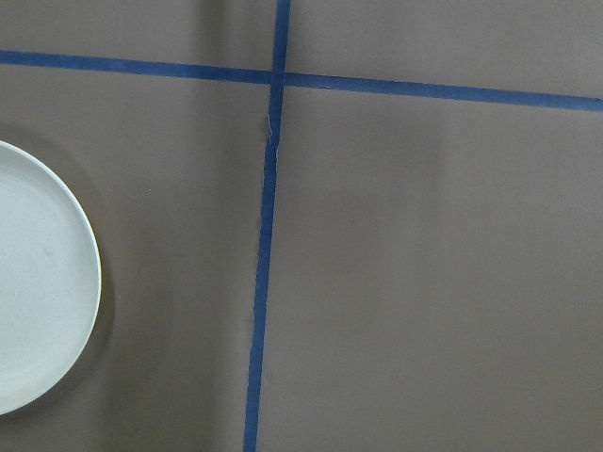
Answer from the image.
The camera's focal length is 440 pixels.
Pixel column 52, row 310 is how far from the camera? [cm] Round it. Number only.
33
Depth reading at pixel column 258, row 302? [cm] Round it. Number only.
33
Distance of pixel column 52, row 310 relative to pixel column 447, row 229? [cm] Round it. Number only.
30
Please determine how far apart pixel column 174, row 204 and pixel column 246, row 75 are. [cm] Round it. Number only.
11
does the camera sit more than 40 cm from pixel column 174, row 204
No.
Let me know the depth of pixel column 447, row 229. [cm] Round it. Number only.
33
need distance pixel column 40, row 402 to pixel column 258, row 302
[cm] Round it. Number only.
19
